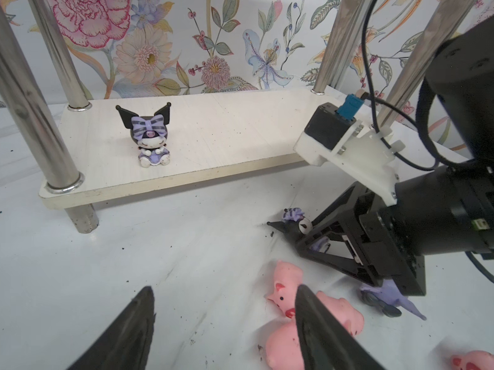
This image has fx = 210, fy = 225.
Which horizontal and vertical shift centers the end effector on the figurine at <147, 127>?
Left 7.3 cm and up 3.9 cm.

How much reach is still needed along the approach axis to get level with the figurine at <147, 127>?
14.0 cm.

